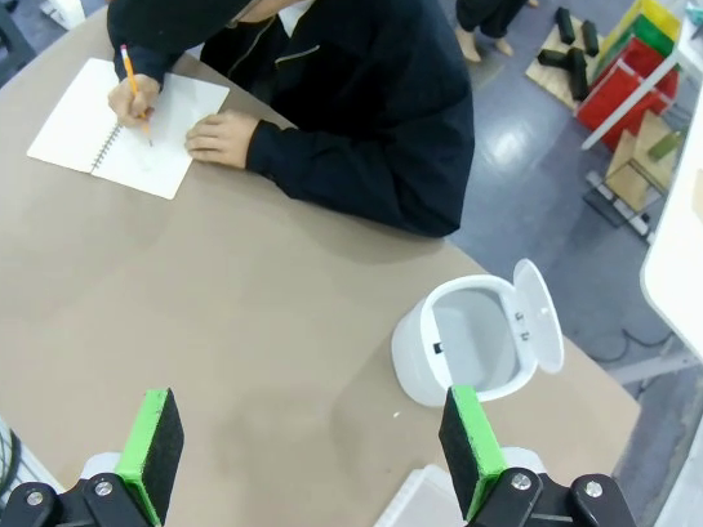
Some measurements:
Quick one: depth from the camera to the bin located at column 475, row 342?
0.606 meters.
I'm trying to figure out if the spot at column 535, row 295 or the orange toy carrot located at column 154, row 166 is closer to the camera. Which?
Not in the image.
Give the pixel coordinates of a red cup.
No red cup in this image.
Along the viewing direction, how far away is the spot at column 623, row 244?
1.825 meters.
